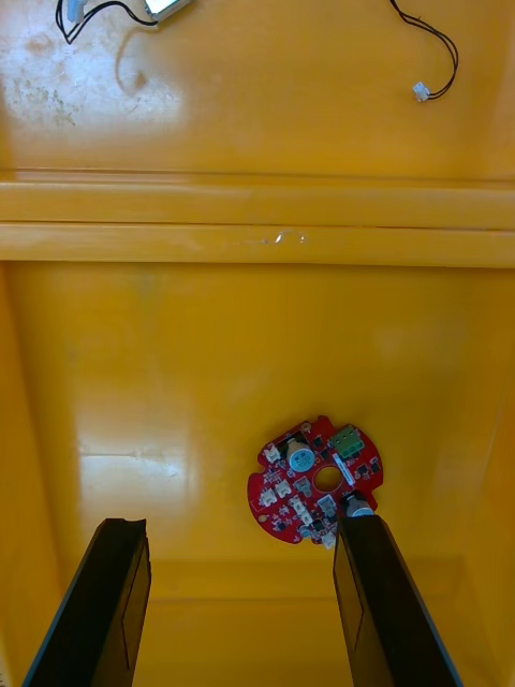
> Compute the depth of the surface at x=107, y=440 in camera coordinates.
27.1 centimetres
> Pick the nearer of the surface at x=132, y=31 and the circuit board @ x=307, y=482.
the surface at x=132, y=31
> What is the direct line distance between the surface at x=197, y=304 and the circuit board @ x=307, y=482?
13.4 centimetres
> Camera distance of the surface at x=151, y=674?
28.3 centimetres
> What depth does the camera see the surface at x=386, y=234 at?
16.7 centimetres
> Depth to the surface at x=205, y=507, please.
29.0 centimetres
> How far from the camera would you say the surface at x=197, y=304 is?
24.1 centimetres
